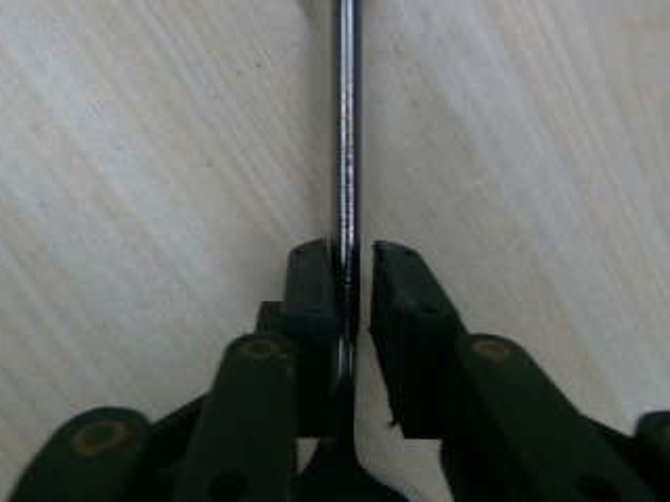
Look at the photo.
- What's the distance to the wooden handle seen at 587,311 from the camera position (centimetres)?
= Not found
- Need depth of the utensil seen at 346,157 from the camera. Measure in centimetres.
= 9
